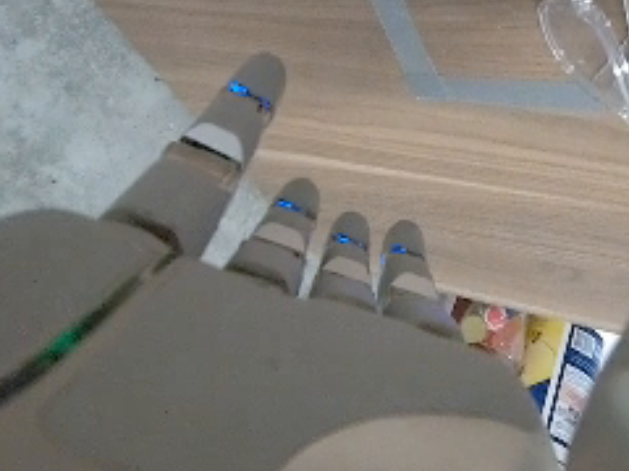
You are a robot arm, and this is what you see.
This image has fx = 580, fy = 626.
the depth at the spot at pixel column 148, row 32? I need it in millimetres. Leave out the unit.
403
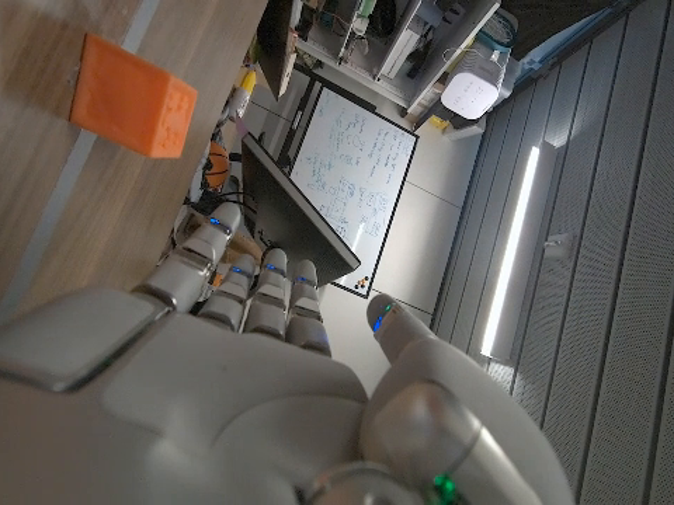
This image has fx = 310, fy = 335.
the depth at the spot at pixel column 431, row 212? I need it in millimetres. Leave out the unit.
2568
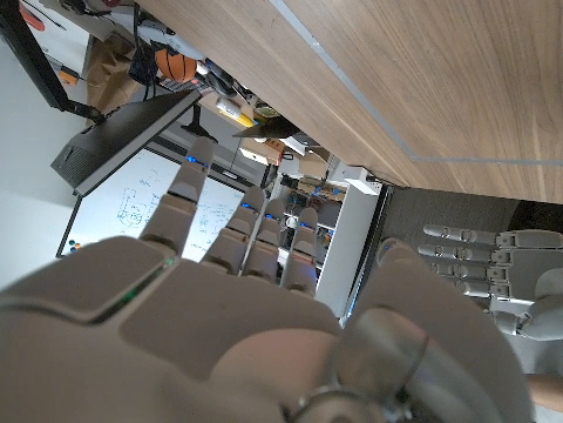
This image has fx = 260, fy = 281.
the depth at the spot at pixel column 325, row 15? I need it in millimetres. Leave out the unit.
349
